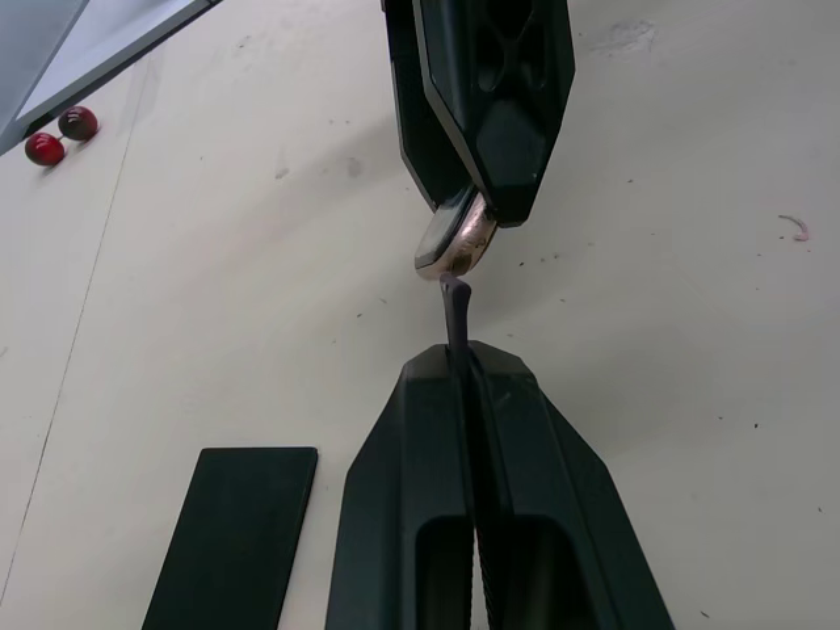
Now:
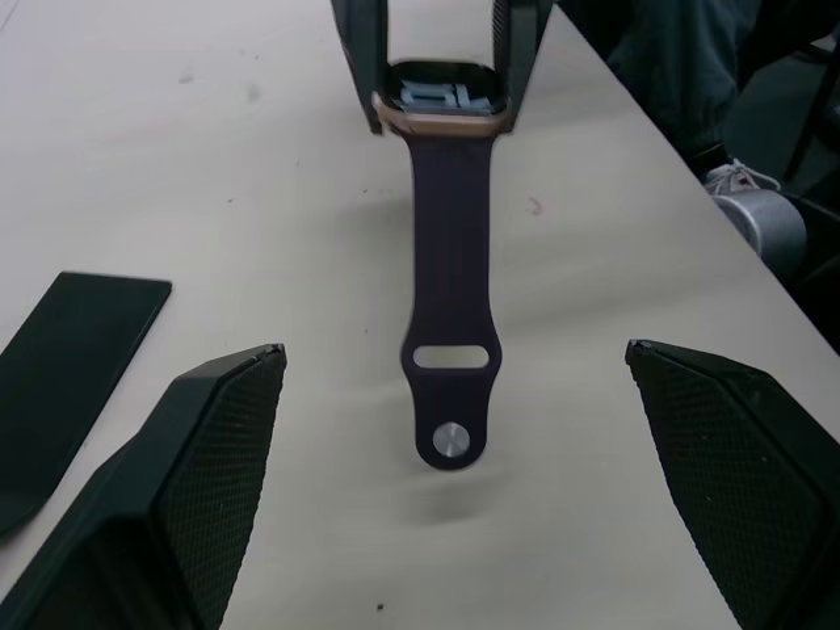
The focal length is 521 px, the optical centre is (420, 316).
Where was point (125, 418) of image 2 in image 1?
out of view
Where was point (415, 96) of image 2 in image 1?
moved
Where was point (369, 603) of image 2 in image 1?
out of view
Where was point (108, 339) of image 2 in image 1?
[263, 539]
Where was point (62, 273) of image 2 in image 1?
[203, 451]
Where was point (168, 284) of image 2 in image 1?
[313, 450]
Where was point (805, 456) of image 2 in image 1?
on the gripper
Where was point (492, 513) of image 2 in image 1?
out of view
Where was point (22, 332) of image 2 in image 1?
[179, 536]
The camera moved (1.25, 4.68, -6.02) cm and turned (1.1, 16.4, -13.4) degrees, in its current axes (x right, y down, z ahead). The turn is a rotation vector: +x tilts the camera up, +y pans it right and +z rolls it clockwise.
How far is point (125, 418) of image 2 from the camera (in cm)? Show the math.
In image 1: out of view, so can't triangulate
Depth by eye ≈ 18.4 cm
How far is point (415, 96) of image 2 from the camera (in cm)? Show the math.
In image 1: it moved, so can't triangulate
Depth by eye ≈ 14.3 cm
